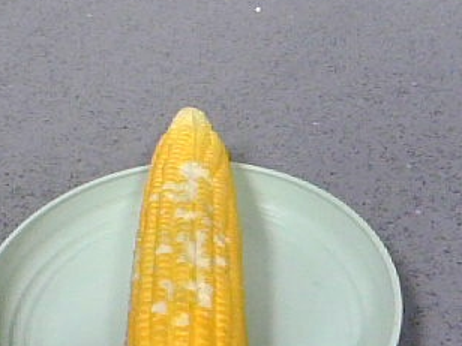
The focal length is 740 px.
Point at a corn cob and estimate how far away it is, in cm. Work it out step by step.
Position in the image: (189, 262)
Opposite edges: (135, 256), (242, 253)
Apparent size = sqrt((242 - 135)**2 + (256 - 253)**2) = 107 px
Real size ~ 4.5 cm
Depth = focal length * real size / apparent size = 740 * 4.5 / 107 = 31.1 cm
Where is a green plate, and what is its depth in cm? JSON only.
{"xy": [330, 304], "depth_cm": 33.5}
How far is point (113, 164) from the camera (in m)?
0.436
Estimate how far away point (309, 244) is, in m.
0.363
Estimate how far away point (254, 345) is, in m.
0.325
